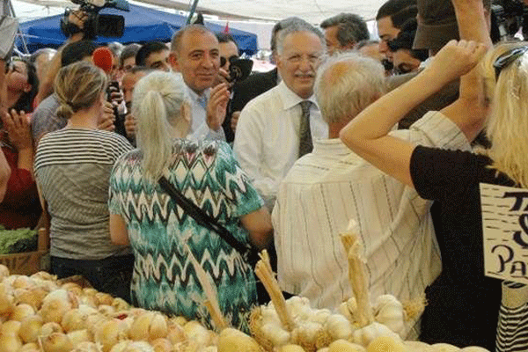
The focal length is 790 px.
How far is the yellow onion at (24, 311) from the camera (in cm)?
229.7
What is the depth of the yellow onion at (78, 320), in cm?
225.0
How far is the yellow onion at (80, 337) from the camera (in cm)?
213.9
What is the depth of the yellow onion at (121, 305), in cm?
275.6
